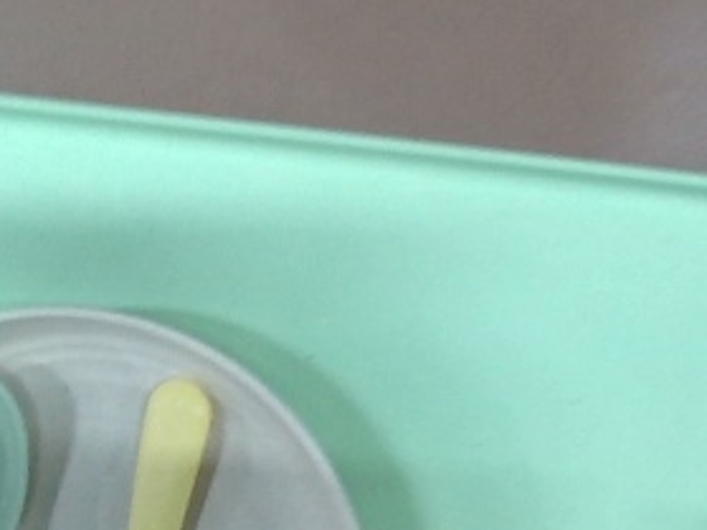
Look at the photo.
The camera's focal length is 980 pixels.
Looking through the camera, pixel (8,229) is about 352 millimetres away.
Looking through the camera, pixel (528,224) is about 320 millimetres away.
Looking through the camera, pixel (439,361) is about 326 millimetres away.
Looking through the camera, pixel (117,478) is about 345 millimetres away.
Looking through the camera, pixel (388,424) is about 330 millimetres away.
Looking through the camera, pixel (363,310) is about 331 millimetres away.
